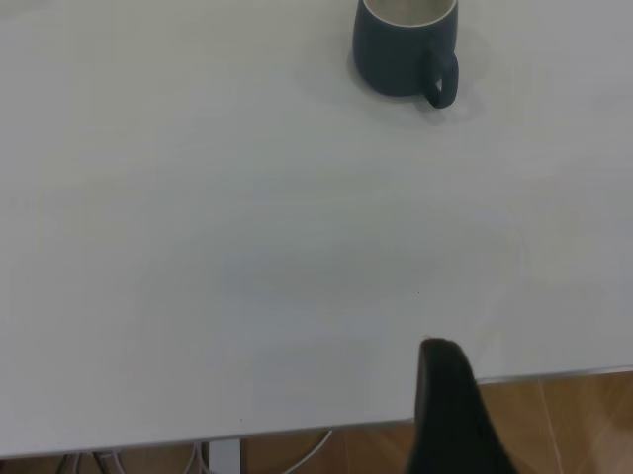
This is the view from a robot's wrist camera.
From the lens, the point at (x=324, y=110) is about 57.3 centimetres away.
The distance from the point at (x=198, y=330) to the point at (x=305, y=90) is 25.4 centimetres.
By my estimate, the point at (x=481, y=17) is 61.3 centimetres from the camera.
The 3D distance between the point at (x=481, y=17) and the point at (x=11, y=70) comes to 47.4 centimetres.
The distance of the point at (x=566, y=34) from the point at (x=324, y=110) is about 24.9 centimetres.
From the viewpoint of this photo, the point at (x=189, y=43) is 61.8 centimetres away.
